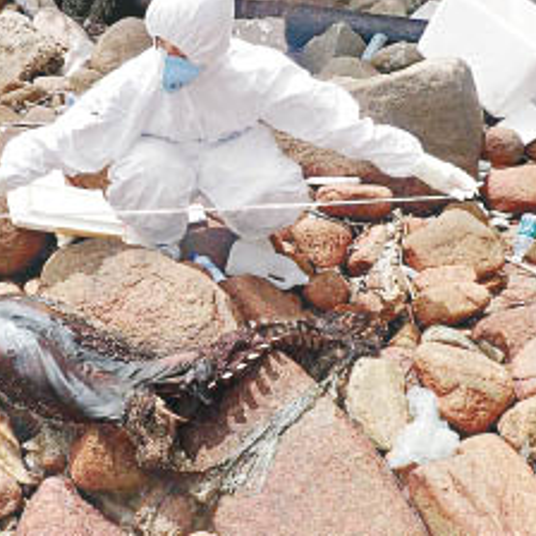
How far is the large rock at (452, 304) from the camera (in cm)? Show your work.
Edges: (413, 304), (489, 302)
Real size ≈ 10.7 cm
Size in pixels = √((489 - 413)² + (304 - 302)²) = 76 px
Focal length ≈ 890 px
Depth = focal length × real size / size in pixels = 890 × 10.7 / 76 = 125.3 cm
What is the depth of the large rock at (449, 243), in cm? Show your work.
Edges: (405, 237), (507, 251)
Real size ≈ 15.0 cm
Size in pixels = √((507 - 405)² + (251 - 237)²) = 103 px
Depth = focal length × real size / size in pixels = 890 × 15.0 / 103 = 129.6 cm
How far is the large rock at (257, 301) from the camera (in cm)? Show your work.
Edges: (220, 284), (306, 315)
Real size ≈ 12.6 cm
Size in pixels = √((306 - 220)² + (315 - 284)²) = 91 px
Depth = focal length × real size / size in pixels = 890 × 12.6 / 91 = 123.2 cm
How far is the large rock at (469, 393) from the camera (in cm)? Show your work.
Edges: (419, 380), (512, 380)
Real size ≈ 12.0 cm
Size in pixels = 512 - 419 = 93 px
Depth = focal length × real size / size in pixels = 890 × 12.0 / 93 = 114.8 cm
